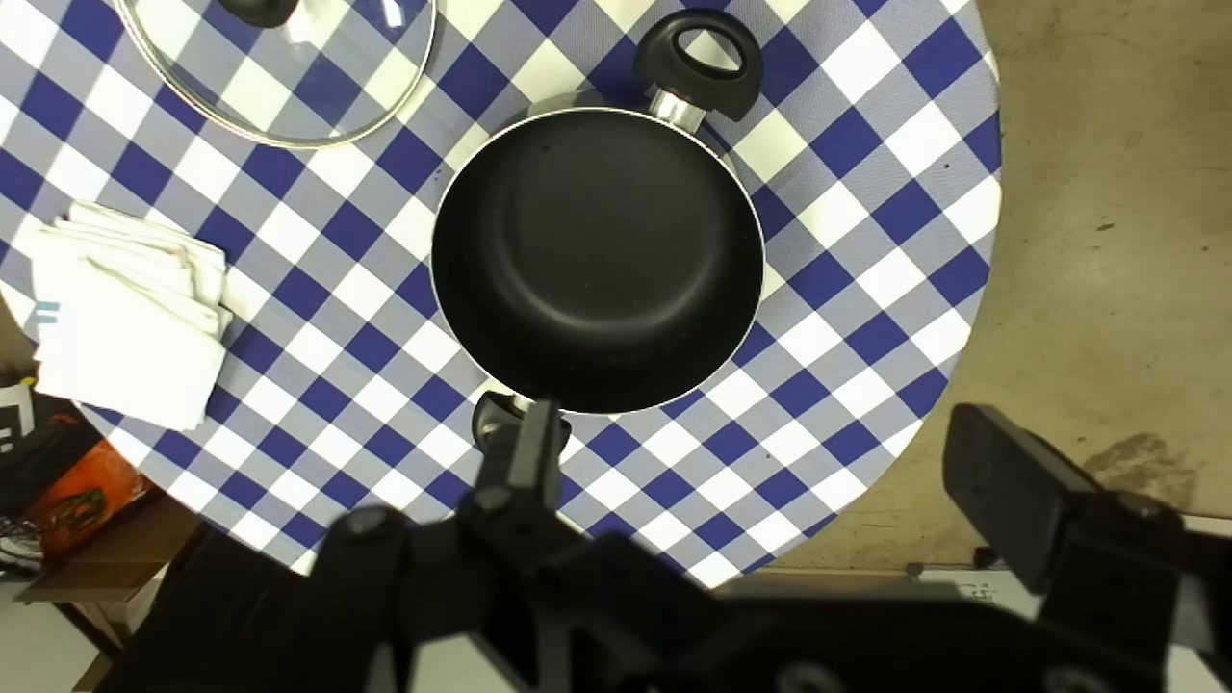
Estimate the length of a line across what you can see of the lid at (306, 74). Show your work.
Physical size: about 20.8 cm
Edges: (160, 74), (421, 74)
Size in the image = 421 - 160 = 261 px
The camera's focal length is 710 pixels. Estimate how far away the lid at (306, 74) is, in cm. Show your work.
Distance = focal length * physical size / size in the image = 710 * 20.8 / 261 = 56.6 cm
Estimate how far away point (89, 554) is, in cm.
153.2
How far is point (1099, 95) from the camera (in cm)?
122.9
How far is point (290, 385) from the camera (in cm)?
70.7
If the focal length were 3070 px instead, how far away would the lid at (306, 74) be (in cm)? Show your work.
Distance = focal length * physical size / size in the image = 3070 * 20.8 / 261 = 244.7 cm
